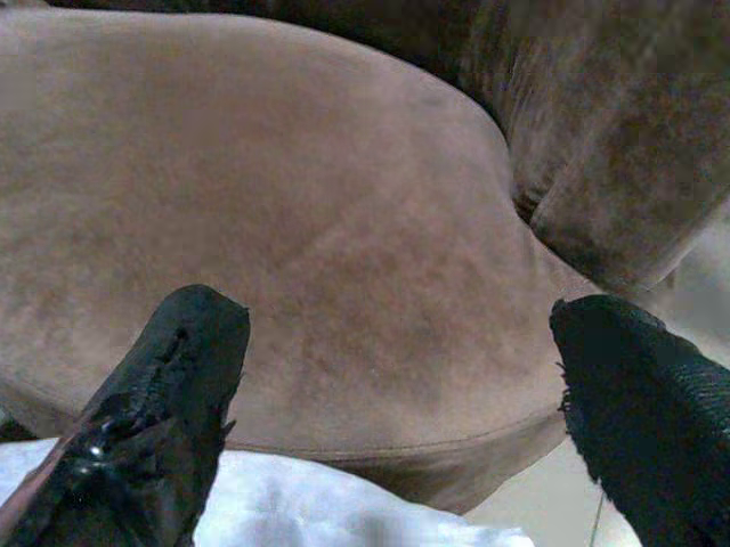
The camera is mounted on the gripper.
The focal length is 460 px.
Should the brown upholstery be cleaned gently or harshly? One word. Gently
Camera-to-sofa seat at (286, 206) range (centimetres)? 29.2
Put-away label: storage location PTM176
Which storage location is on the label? PTM176
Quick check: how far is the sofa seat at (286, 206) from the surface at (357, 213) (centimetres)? 4.5
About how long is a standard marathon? About 42.2 kilometres
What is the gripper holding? The gripper isn't holding anything.
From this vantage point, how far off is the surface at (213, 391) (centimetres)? 8.0
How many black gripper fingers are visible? There are two black gripper fingers.
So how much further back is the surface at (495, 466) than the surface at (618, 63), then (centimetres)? 4.7
